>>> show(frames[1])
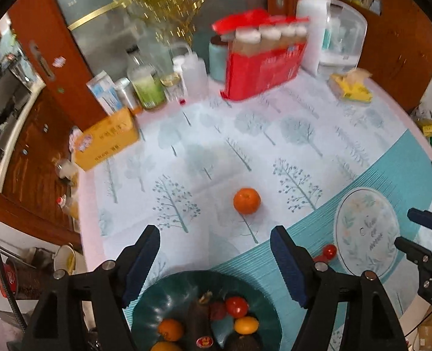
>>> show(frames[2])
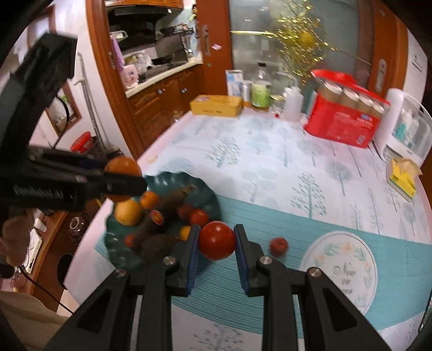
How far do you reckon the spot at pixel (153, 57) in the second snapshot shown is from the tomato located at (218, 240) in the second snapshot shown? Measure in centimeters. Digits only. 244.7
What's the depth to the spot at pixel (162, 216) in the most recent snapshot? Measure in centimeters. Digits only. 27.6
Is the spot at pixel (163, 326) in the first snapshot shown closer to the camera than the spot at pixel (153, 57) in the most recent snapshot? Yes.
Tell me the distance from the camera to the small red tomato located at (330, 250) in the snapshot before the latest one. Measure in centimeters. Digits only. 24.7
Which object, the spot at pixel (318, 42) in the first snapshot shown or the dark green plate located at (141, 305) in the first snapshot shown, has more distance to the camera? spot at pixel (318, 42) in the first snapshot shown
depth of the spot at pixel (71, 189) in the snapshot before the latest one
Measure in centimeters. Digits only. 125.4
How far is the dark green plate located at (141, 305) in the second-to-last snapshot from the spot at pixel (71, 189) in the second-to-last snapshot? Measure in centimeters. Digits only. 153.0
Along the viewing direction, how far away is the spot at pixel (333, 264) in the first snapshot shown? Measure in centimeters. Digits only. 25.4
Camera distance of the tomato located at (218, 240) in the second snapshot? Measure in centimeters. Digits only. 10.4
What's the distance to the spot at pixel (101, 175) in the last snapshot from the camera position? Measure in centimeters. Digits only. 10.2
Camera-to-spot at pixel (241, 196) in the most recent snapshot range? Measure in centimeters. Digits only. 33.7
